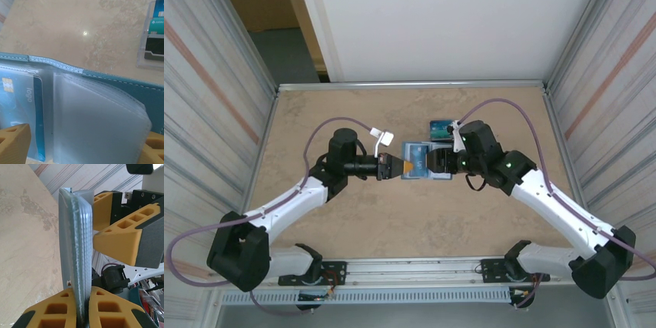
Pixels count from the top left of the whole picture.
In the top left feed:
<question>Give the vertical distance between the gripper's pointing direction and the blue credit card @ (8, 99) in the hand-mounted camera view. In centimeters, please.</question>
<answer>1.4 centimeters up</answer>
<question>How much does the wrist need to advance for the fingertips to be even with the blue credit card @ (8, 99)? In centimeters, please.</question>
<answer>roughly 1.6 centimeters</answer>
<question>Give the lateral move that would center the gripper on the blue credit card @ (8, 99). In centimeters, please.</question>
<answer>5.0 centimeters left</answer>
